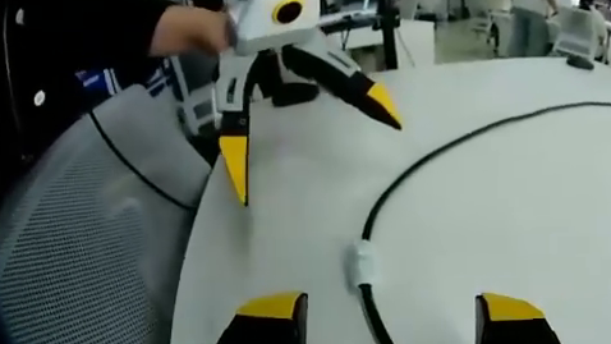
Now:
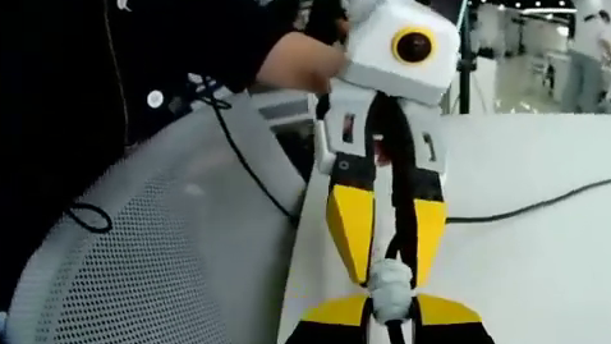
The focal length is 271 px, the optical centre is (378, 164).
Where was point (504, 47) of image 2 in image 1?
[446, 12]
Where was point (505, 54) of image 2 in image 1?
[448, 18]
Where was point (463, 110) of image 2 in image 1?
[390, 66]
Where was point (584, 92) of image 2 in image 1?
[530, 46]
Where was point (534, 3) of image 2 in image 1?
out of view
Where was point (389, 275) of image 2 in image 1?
moved
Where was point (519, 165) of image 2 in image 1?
[444, 117]
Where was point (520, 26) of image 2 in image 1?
out of view
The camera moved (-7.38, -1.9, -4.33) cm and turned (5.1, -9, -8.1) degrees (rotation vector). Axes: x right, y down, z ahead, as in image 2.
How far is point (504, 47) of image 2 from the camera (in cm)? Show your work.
Same point in image 1: (446, 12)
Lens distortion: too large to triangulate
Depth by eye ≈ 503.8 cm
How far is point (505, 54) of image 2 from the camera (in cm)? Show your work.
Same point in image 1: (448, 18)
Lens distortion: too large to triangulate
Depth by eye ≈ 508.3 cm
